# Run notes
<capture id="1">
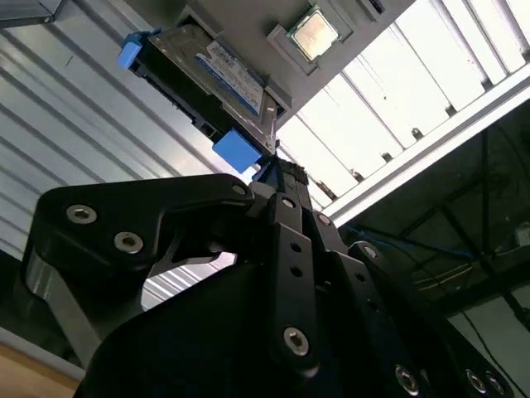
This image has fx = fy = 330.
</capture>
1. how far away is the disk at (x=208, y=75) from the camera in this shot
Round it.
21cm
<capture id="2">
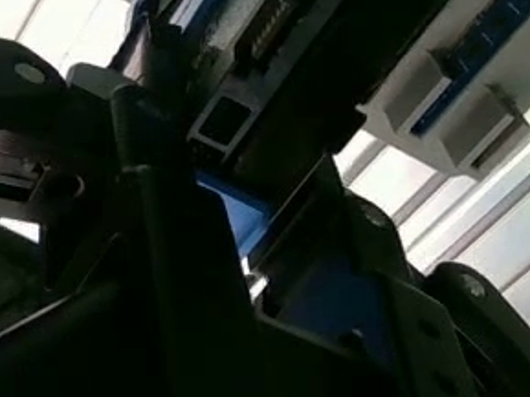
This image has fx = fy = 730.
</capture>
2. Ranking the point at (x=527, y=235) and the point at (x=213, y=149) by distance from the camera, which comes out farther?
the point at (x=527, y=235)
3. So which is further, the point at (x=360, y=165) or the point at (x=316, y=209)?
the point at (x=360, y=165)
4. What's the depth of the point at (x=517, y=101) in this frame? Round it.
36cm
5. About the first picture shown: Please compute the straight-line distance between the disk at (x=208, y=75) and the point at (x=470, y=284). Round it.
176cm
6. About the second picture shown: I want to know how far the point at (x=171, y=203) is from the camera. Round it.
9cm
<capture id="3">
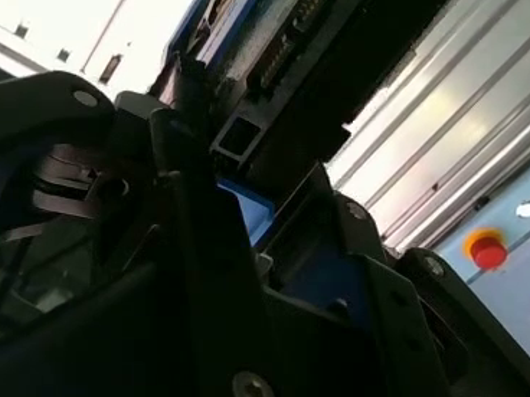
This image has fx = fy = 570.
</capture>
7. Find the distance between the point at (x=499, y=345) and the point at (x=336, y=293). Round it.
3cm
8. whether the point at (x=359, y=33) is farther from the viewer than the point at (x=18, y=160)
yes
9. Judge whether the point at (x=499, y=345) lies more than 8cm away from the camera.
yes
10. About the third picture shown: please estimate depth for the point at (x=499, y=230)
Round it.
55cm
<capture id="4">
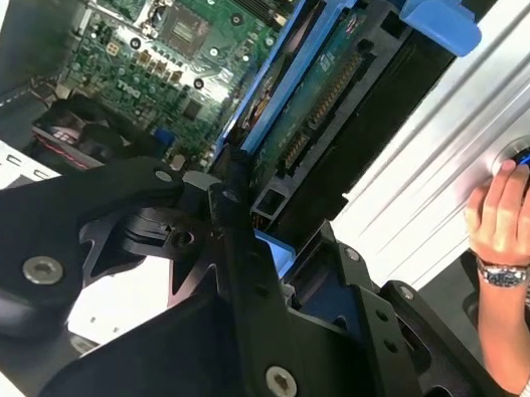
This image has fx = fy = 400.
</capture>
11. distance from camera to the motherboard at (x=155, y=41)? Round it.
40cm
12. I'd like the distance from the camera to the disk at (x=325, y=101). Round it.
11cm
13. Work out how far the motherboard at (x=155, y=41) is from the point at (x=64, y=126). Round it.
13cm
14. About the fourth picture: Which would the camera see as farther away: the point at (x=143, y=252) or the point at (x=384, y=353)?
the point at (x=143, y=252)
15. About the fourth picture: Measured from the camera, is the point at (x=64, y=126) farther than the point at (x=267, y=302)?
yes
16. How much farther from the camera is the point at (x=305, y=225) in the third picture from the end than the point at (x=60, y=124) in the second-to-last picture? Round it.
3cm
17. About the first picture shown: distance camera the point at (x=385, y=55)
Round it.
32cm
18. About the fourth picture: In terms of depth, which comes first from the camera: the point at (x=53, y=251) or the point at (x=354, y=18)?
the point at (x=53, y=251)
